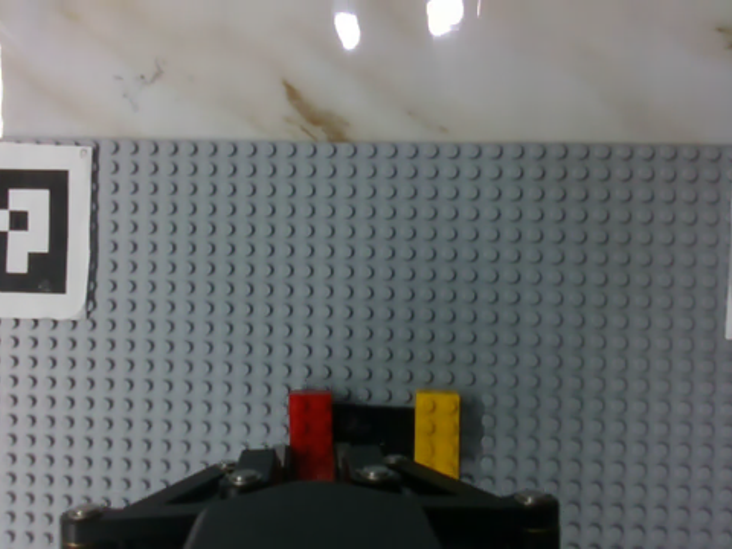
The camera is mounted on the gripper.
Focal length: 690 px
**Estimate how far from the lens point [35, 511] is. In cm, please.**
27.5 cm

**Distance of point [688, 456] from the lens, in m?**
0.267 m

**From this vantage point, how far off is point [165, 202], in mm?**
273 mm

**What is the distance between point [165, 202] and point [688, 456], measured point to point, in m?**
0.223 m

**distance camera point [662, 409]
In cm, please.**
26.8 cm

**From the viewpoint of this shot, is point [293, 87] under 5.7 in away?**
no

